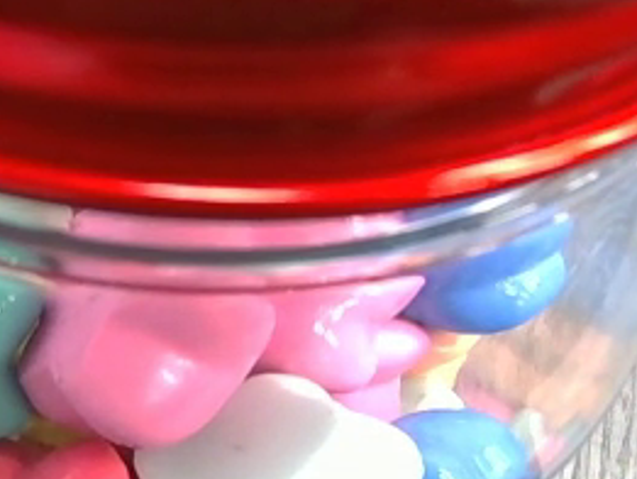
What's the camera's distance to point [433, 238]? Approx. 2.7 in
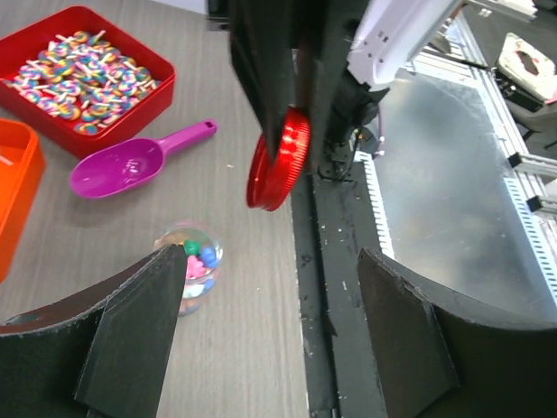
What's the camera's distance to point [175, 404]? Approx. 14.9 in
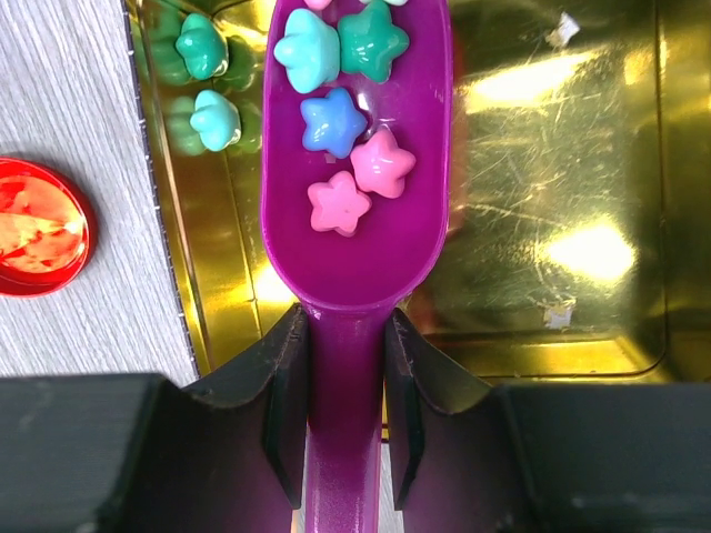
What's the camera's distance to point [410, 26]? Approx. 5.3 in
